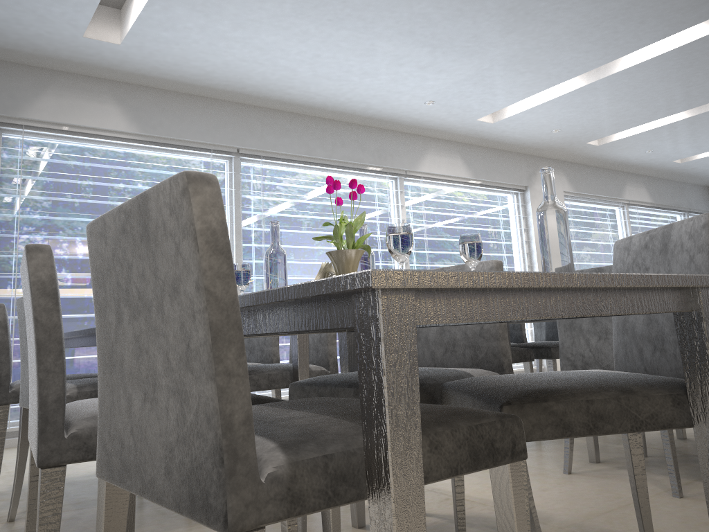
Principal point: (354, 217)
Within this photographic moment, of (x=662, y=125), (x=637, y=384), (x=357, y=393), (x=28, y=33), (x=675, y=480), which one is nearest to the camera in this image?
(x=637, y=384)

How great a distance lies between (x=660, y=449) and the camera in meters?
2.67

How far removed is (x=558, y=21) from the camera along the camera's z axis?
13.1ft

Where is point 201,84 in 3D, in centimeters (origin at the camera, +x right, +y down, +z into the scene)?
(-117, -102, 468)

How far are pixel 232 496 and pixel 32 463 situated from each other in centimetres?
95

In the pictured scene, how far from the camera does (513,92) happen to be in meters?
5.19

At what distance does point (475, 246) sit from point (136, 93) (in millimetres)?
3904

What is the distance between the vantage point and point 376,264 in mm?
5780

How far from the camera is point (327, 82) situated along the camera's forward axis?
476cm

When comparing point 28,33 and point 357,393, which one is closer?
point 357,393

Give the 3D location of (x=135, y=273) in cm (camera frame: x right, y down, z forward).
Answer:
(-28, 7, 80)

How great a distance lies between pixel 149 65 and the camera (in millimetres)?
4311

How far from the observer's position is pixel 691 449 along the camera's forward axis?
8.65 ft

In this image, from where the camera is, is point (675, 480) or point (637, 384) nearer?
point (637, 384)

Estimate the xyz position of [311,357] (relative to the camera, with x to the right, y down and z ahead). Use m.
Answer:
(-0.18, 0.59, 2.57)

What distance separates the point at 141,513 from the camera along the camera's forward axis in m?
2.11

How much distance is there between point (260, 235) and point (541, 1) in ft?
9.20

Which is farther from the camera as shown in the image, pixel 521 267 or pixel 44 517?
pixel 521 267

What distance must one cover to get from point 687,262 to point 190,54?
3677 mm

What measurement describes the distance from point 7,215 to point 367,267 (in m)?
3.54

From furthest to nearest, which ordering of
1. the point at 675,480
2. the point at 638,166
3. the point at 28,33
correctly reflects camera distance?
the point at 638,166, the point at 28,33, the point at 675,480

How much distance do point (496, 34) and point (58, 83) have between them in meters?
3.06

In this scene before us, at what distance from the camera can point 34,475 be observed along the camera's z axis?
4.35 feet
